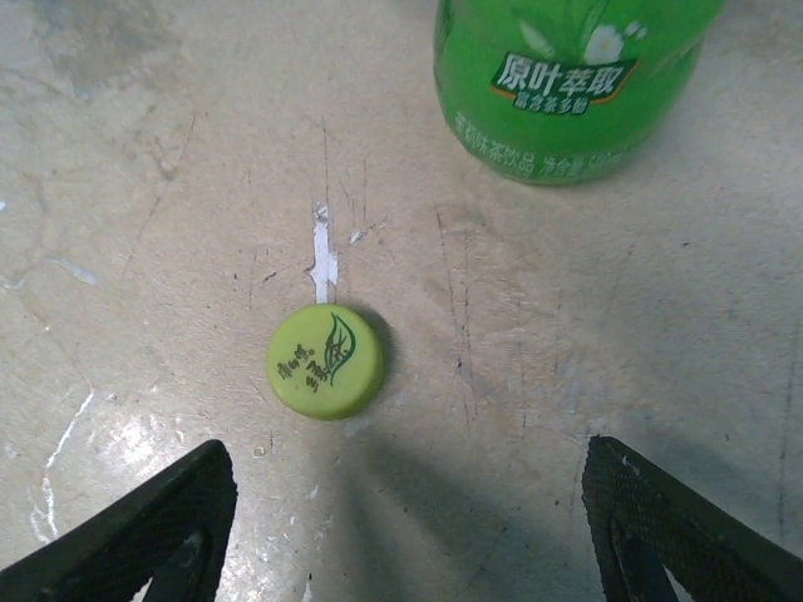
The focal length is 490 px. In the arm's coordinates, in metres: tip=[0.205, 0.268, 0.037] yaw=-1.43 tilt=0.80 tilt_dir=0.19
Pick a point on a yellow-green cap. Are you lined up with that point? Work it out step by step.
Yellow-green cap: pixel (324, 366)
Spot straight below the gripper: (415, 463)
Gap right in the picture ≈ -0.023 m
Gap up in the picture ≈ 0.023 m
Picture right, in the arm's axes = (cos(yaw), sin(yaw)) = (cos(-1.43), sin(-1.43)) = (0.140, -0.990)
Picture up, in the arm's axes = (-sin(yaw), cos(yaw)) = (0.990, 0.140)
Move = gap right × picture right + gap up × picture up = -0.023 × (0.140, -0.990) + 0.023 × (0.990, 0.140) = (0.020, 0.026) m
Goal = tip + move = (0.205, 0.268) + (0.020, 0.026) = (0.225, 0.294) m
Distance to move = √(0.020² + 0.026²) = 0.033 m
Lined up (within 0.02 m)? 0.033 ≥ 0.02, so no
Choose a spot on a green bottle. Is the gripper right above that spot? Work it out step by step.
Green bottle: pixel (556, 88)
Spot straight below the gripper: (415, 463)
Gap right in the picture ≈ 0.033 m
Gap up in the picture ≈ 0.079 m
Picture right, in the arm's axes = (cos(yaw), sin(yaw)) = (cos(-1.43), sin(-1.43)) = (0.140, -0.990)
Picture up, in the arm's axes = (-sin(yaw), cos(yaw)) = (0.990, 0.140)
Move = gap right × picture right + gap up × picture up = 0.033 × (0.140, -0.990) + 0.079 × (0.990, 0.140) = (0.083, -0.022) m
Goal = tip + move = (0.205, 0.268) + (0.083, -0.022) = (0.288, 0.246) m
Distance to move = √(0.083² + (-0.022)²) = 0.086 m
Lined up (within 0.02 m)? 0.086 ≥ 0.02, so no
